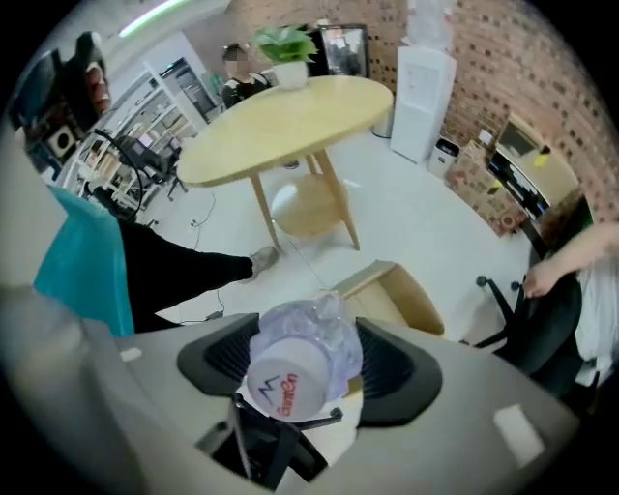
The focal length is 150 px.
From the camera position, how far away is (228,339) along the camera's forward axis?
0.054m

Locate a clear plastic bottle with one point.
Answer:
(302,355)
